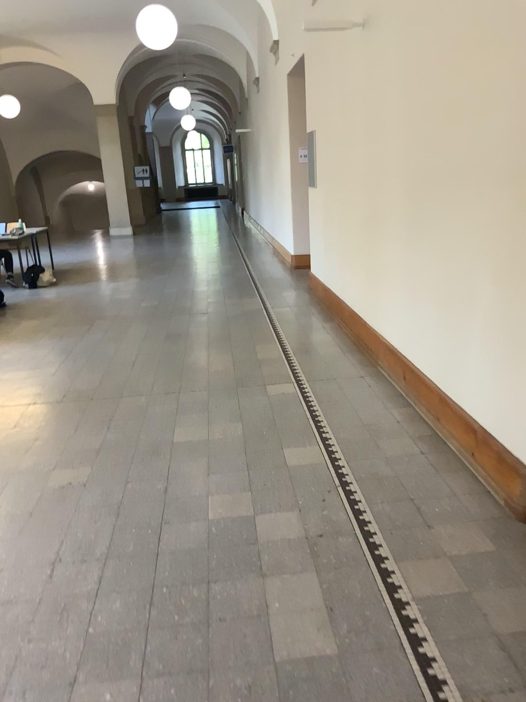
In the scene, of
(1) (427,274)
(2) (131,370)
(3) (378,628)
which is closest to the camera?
(3) (378,628)

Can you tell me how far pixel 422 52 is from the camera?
3.10 m

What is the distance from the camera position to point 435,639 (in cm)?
180

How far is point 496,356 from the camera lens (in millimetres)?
2586

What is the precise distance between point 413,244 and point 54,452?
7.83 feet

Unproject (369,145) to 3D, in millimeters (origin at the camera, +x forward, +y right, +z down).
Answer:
(4270, 790, -1446)

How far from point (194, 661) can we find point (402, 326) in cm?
262

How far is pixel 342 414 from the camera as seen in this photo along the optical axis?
3.54 metres

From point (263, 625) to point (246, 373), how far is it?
2.49 meters

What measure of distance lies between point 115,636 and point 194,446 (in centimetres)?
135

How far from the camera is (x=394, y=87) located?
3.64 m

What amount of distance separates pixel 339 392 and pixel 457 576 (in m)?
1.87

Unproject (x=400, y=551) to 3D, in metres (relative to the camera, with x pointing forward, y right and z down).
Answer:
(2.23, 0.53, 0.79)

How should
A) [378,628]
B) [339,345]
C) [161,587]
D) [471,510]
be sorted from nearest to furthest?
[378,628]
[161,587]
[471,510]
[339,345]

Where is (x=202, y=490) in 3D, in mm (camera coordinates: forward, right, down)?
(2738, -277, 691)

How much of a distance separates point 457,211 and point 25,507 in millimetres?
2477

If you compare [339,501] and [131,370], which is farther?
[131,370]

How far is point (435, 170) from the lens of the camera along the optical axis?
3080mm

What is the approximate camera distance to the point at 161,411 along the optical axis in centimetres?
367

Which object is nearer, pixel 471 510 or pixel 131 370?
pixel 471 510

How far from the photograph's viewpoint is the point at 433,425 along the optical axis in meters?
3.26

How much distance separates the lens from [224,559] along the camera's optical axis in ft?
7.38

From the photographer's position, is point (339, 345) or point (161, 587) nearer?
point (161, 587)
